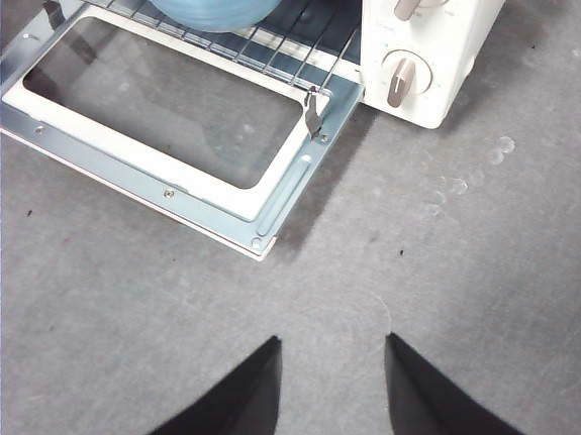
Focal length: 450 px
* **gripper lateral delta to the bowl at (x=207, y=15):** 8 centimetres left
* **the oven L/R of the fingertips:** left
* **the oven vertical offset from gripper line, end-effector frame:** 2 centimetres up
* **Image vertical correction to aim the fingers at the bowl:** up
